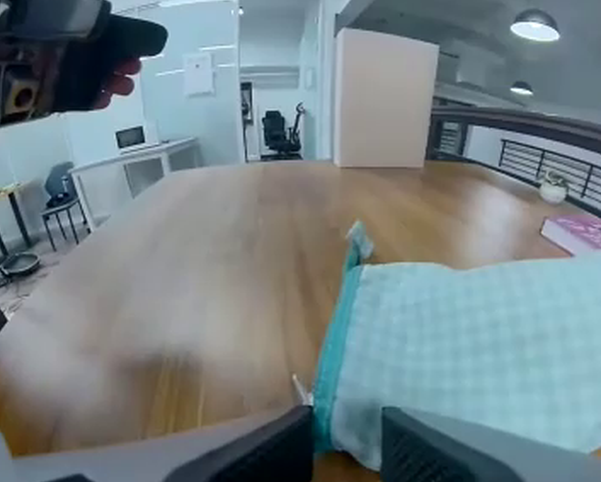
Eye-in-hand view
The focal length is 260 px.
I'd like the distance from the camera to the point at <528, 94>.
3.799 meters
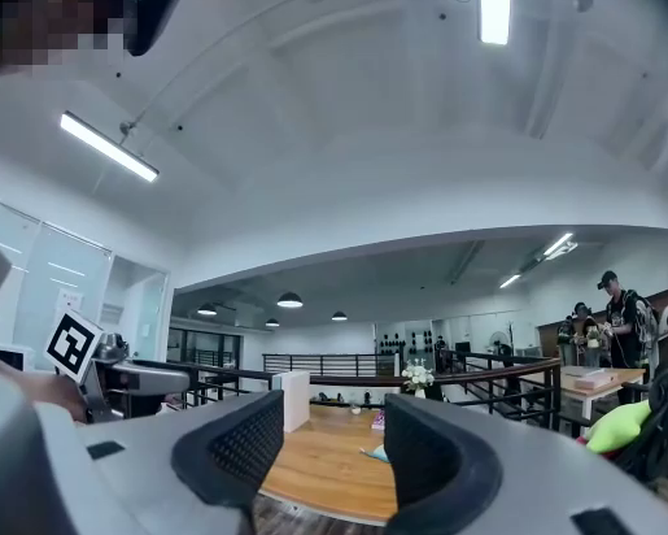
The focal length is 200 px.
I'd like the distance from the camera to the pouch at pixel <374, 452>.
0.603 meters
